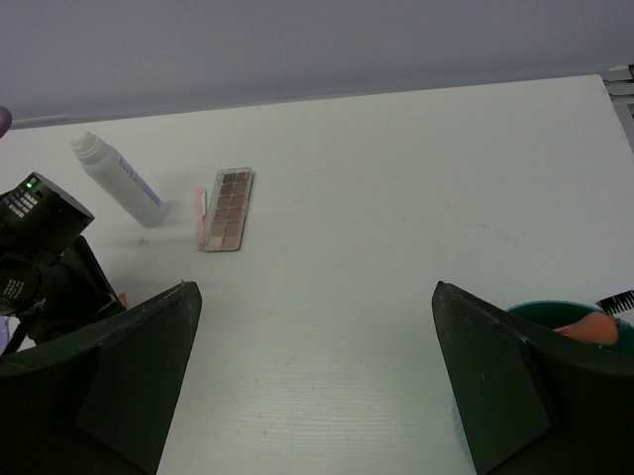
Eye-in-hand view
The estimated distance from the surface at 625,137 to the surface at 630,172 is 2.2 inches.
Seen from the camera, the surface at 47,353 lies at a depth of 3.1 inches.
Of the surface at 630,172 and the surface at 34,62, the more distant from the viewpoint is the surface at 34,62.
